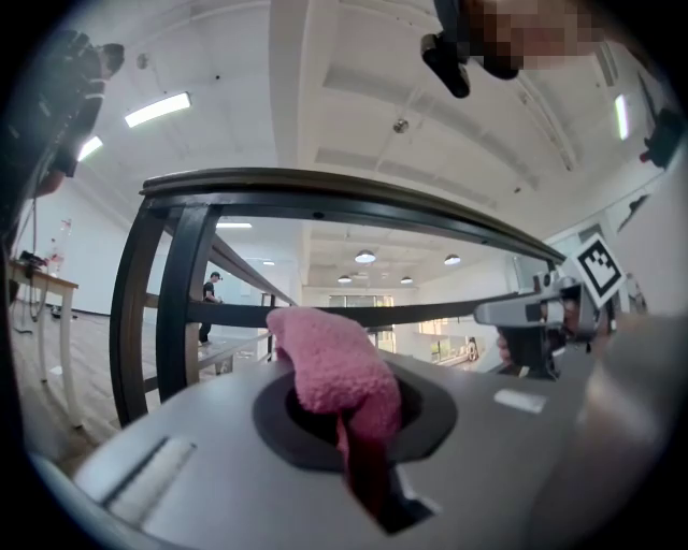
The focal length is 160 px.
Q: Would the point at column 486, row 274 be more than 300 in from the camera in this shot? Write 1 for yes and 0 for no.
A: 0
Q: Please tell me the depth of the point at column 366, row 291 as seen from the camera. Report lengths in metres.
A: Looks like 7.161 m.
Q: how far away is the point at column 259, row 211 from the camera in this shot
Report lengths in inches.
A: Roughly 10.2 in from the viewpoint.
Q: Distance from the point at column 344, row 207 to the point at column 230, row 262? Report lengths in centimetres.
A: Straight line: 53.5 cm.
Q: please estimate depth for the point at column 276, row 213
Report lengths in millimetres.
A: 267 mm, roughly.
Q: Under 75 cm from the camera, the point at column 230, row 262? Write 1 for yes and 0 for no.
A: 1
